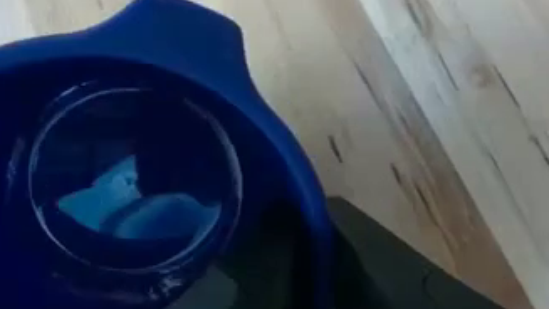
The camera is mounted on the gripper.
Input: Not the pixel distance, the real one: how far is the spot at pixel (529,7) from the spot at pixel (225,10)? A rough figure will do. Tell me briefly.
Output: Around 0.07 meters, point to point.
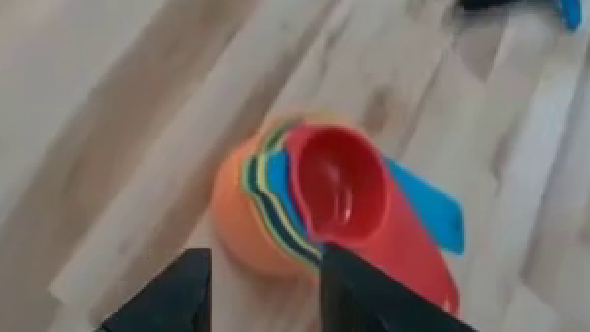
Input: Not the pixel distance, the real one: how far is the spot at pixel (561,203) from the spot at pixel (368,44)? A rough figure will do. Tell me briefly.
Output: Around 0.21 meters, point to point.
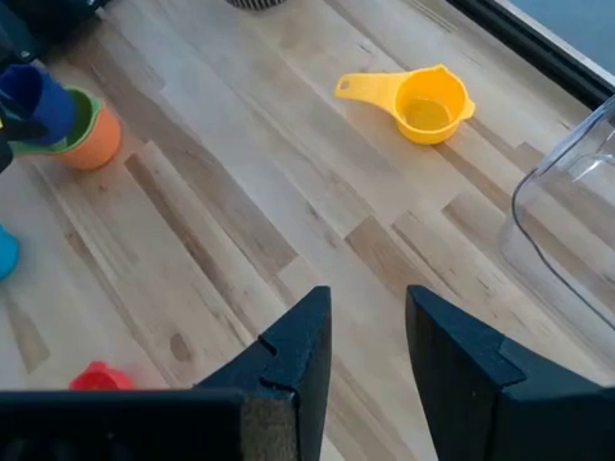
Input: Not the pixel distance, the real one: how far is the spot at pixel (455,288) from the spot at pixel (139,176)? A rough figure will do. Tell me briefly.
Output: Around 0.37 meters, point to point.
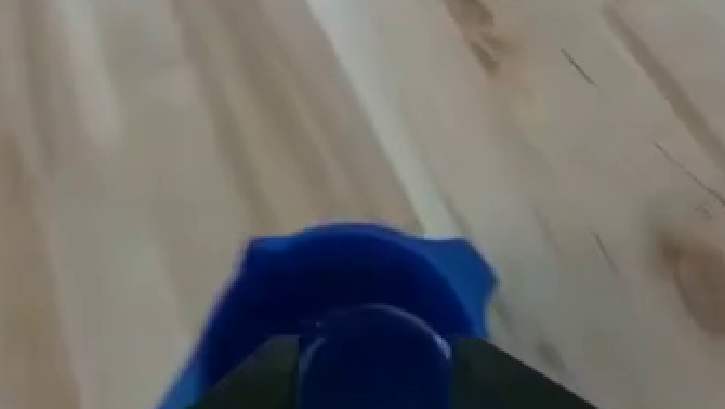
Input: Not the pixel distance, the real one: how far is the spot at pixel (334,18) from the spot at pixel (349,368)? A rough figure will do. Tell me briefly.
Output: Around 0.14 meters, point to point.
